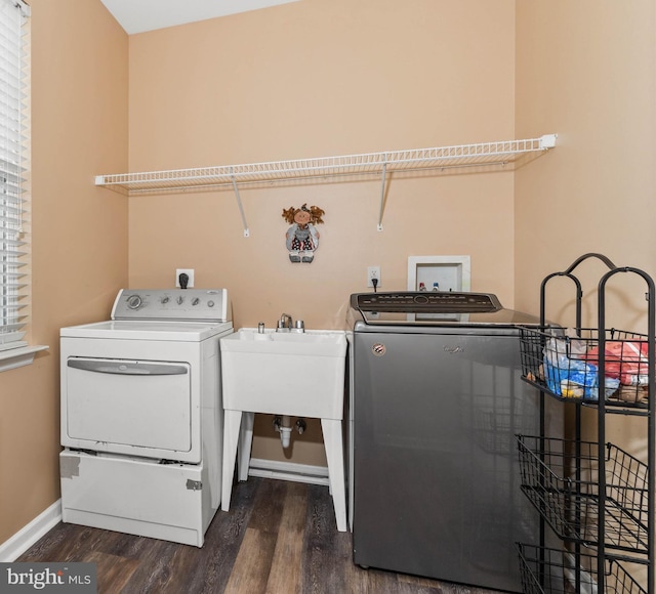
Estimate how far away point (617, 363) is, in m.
0.776
